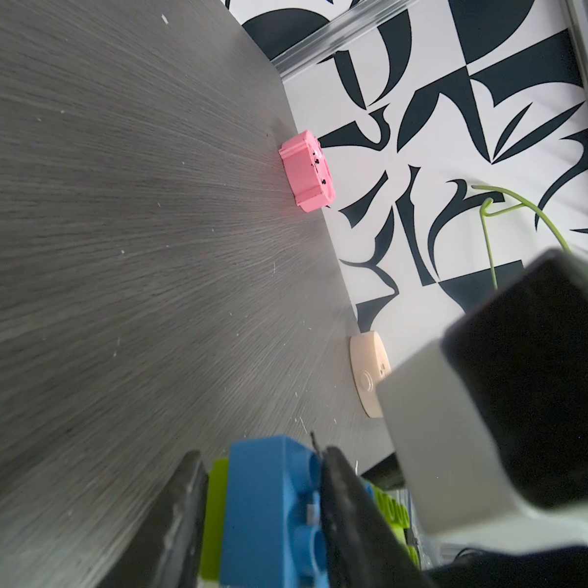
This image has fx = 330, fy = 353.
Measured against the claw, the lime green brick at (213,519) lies left.
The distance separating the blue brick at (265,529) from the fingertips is 0.9 in.
